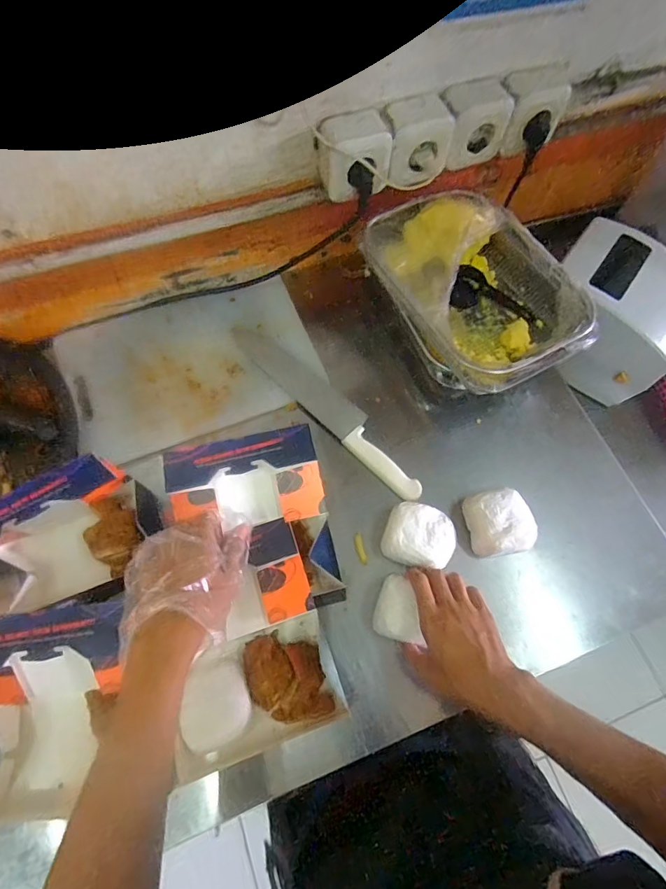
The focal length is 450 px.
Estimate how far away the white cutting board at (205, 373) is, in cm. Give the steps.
Endpoints: (76, 404), (309, 337)
True size ≈ 35.4 cm
Size in pixels = √((309 − 76)² + (404 − 337)²) = 242 px
Depth = focal length × true size / size in pixels = 450 × 35.4 / 242 = 65.8 cm
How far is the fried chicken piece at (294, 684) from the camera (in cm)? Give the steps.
Endpoints: (249, 693), (333, 693)
True size ≈ 9.4 cm
Size in pixels = 333 − 249 = 84 px
Depth = focal length × true size / size in pixels = 450 × 9.4 / 84 = 50.4 cm
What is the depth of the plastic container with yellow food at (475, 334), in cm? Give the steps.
Endpoints: (419, 198), (526, 381)
True size ≈ 29.0 cm
Size in pixels = √((526 − 419)² + (381 − 198)²) = 212 px
Depth = focal length × true size / size in pixels = 450 × 29.0 / 212 = 61.6 cm
